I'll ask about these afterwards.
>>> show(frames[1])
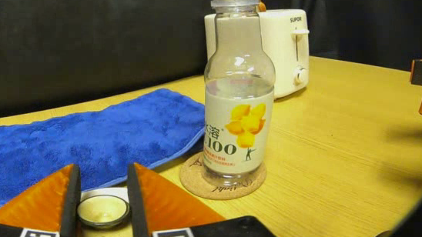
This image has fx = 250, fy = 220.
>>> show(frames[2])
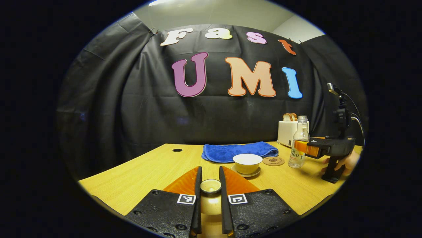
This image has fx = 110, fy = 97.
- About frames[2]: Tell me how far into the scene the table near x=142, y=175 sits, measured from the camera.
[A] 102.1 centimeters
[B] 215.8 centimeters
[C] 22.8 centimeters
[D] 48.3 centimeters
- [C]
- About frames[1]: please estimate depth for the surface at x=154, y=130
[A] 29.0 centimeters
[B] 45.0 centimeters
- [A]
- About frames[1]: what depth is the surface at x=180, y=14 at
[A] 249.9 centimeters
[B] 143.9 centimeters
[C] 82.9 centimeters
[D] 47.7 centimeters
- [D]
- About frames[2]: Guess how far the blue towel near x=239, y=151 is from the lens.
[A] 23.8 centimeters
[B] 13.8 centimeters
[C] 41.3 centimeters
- [C]
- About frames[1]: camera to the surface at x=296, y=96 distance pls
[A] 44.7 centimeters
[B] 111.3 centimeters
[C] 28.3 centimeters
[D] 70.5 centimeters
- [A]
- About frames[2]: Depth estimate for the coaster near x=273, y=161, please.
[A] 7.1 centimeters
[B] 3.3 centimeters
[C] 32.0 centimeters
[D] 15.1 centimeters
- [C]
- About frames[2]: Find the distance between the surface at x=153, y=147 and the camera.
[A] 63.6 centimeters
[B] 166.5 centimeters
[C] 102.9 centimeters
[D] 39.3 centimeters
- [A]
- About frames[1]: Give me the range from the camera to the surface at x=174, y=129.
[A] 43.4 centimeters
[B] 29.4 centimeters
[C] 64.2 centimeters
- [B]
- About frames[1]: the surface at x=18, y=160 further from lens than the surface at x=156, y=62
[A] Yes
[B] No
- [B]
